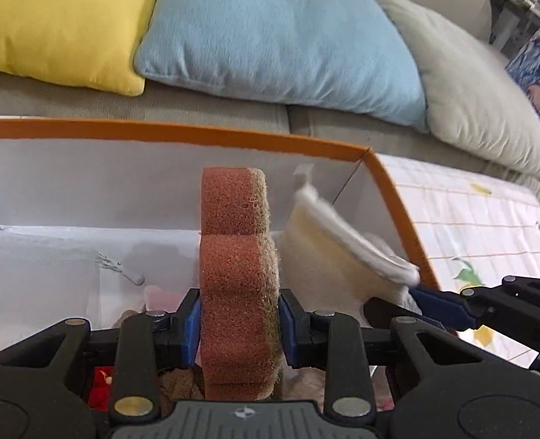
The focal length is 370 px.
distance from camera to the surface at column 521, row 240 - 19.7in
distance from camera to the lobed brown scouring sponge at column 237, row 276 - 5.4in
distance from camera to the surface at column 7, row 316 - 8.0in
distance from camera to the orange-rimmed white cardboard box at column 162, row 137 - 8.7in
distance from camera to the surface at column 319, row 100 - 17.8in
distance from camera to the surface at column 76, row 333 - 3.2in
